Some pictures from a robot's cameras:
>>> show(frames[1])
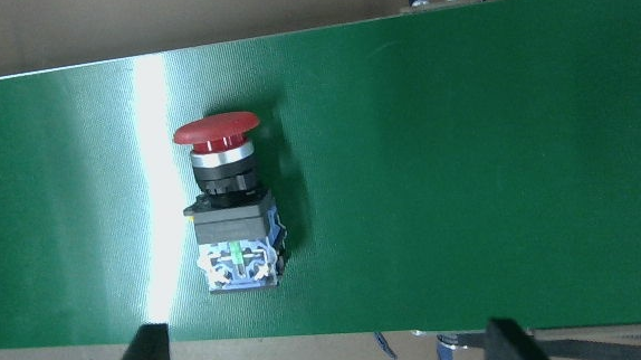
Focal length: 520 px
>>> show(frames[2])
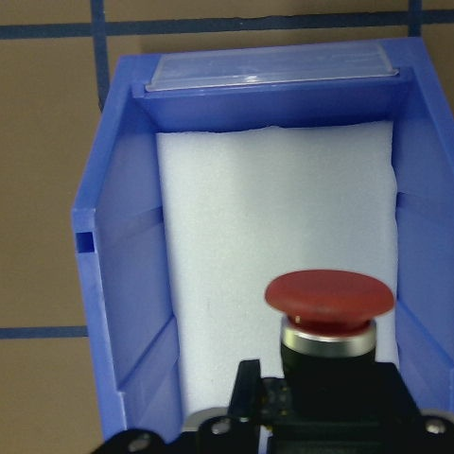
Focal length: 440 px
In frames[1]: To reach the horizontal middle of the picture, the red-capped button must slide right.
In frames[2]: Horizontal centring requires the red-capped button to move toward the left.
